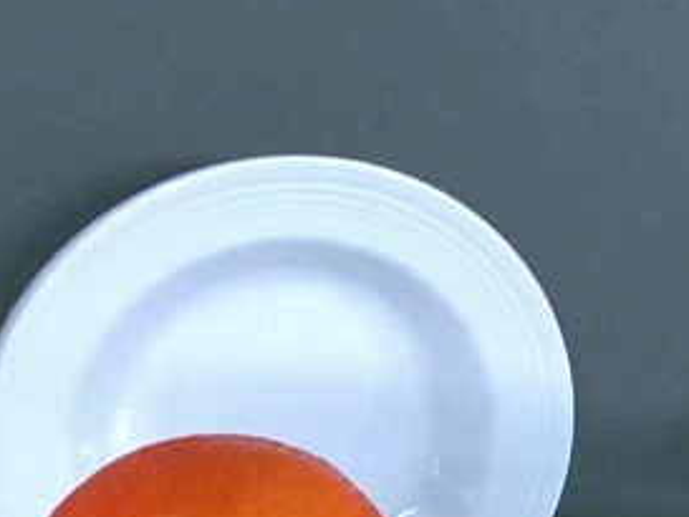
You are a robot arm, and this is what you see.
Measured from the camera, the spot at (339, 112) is 37 cm away.
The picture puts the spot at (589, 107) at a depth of 39 cm.
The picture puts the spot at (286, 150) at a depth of 37 cm.
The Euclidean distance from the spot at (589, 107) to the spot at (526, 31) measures 4 cm.
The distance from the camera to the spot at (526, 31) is 37 cm.
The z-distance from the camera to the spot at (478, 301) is 37 cm.
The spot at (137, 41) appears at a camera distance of 34 cm.
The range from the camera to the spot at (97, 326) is 34 cm.
